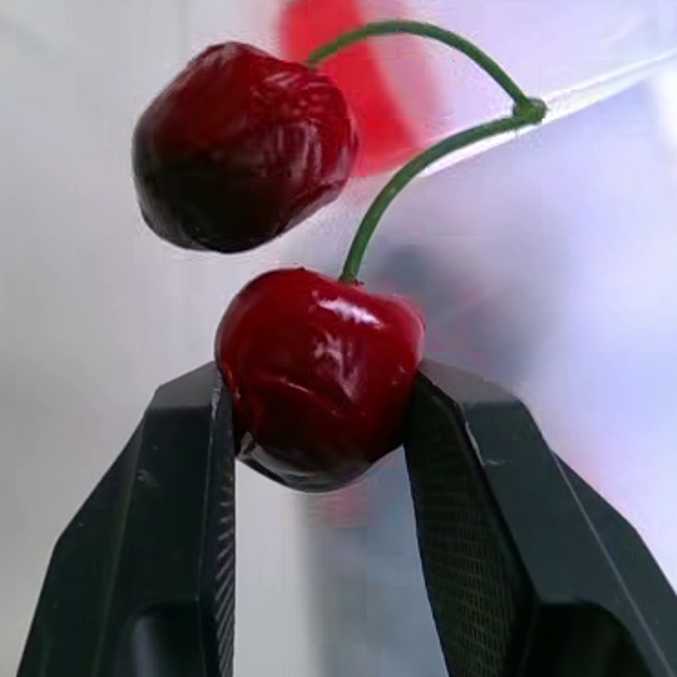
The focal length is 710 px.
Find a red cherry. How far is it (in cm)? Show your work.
Position in the image: (243, 148)
Edges: (158, 234), (319, 73)
Size in pixels = √((319 - 158)² + (234 - 73)²) = 228 px
Actual size ≈ 3.3 cm
Distance = focal length × actual size / size in pixels = 710 × 3.3 / 228 = 10.3 cm
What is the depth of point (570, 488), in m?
0.066
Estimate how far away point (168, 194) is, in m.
0.101
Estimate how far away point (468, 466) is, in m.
0.069
